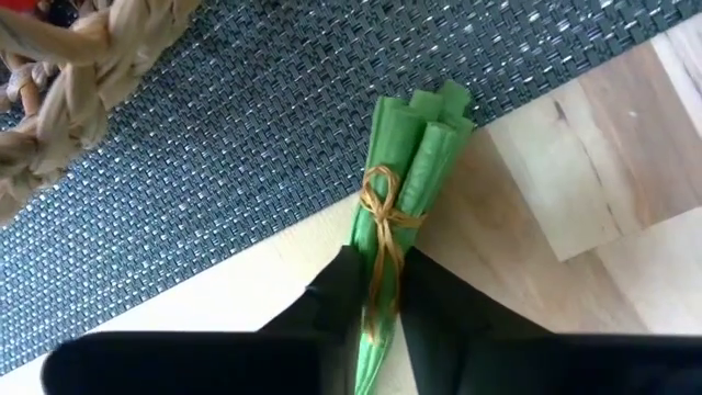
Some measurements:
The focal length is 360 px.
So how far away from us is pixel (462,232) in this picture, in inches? ~4.4 in.
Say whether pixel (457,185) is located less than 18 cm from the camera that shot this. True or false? True.
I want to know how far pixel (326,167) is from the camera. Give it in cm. ~11.7 cm.
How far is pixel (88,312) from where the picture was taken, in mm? ~156 mm.
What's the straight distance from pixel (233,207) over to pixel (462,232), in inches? ~3.1 in.
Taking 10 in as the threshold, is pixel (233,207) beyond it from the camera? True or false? False.
